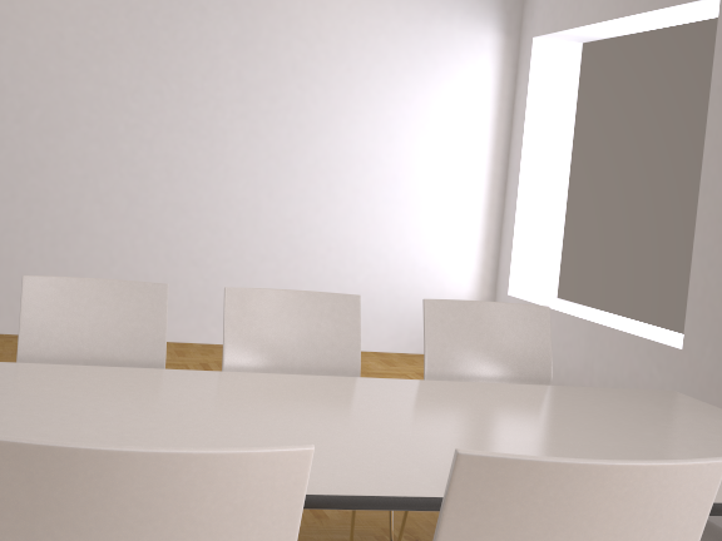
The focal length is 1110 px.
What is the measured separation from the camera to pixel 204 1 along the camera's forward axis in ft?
25.8

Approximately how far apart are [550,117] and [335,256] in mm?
1927

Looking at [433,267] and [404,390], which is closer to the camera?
[404,390]

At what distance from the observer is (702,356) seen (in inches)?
241

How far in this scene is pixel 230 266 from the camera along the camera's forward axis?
26.7 ft

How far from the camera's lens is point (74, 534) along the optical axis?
5.31ft

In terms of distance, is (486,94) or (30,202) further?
(486,94)

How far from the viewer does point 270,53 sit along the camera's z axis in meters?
8.04

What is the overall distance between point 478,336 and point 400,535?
74 cm

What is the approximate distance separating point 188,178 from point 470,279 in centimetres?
232

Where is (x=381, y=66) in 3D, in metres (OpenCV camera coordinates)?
(0.15, -1.52, 8.29)

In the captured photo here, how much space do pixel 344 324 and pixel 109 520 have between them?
2.21m

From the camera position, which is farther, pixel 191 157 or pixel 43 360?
pixel 191 157

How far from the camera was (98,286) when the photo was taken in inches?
141

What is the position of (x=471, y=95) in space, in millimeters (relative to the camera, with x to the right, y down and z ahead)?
(837, -1330, 8512)

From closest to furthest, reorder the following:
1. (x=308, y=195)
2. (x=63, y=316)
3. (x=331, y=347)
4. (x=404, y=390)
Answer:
(x=404, y=390), (x=63, y=316), (x=331, y=347), (x=308, y=195)

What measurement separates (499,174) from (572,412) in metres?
5.59

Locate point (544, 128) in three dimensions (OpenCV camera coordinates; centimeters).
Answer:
(137, -107, 846)

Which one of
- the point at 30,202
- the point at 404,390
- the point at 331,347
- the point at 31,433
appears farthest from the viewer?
the point at 30,202

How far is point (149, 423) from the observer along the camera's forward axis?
2.56m

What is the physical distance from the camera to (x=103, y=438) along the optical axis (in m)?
2.38

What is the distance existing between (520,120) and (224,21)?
7.69 feet

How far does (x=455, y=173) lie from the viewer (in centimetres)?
855
